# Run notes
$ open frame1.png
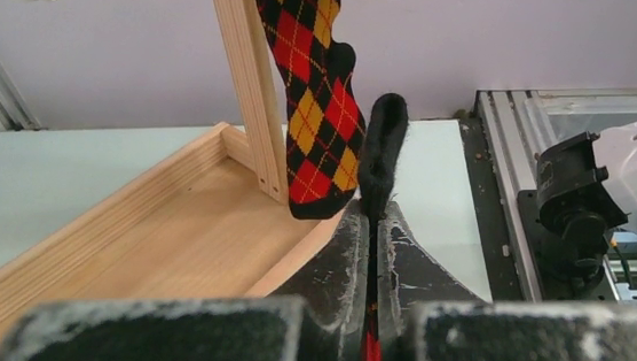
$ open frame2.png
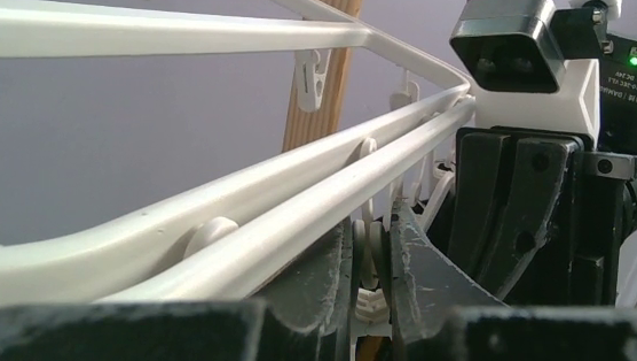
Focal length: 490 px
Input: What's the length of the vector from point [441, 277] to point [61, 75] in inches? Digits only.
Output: 25.4
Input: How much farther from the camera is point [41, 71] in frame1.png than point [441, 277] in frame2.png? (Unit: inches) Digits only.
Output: 27.3
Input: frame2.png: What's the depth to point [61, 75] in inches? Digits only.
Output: 24.6
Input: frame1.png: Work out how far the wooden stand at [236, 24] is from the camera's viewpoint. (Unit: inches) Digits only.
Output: 17.6
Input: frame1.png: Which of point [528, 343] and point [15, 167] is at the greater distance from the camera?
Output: point [15, 167]
